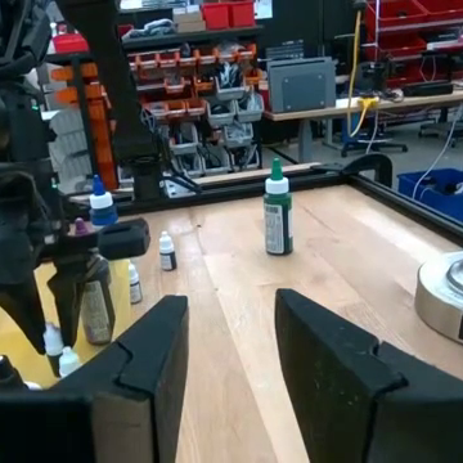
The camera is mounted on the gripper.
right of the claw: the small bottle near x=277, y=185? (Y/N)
Y

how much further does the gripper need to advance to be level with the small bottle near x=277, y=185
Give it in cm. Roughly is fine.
40 cm

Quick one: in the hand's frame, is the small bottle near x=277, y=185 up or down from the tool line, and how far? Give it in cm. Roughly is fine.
down: 7 cm

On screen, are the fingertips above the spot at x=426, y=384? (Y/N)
Y

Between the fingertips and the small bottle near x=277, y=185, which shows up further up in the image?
the small bottle near x=277, y=185

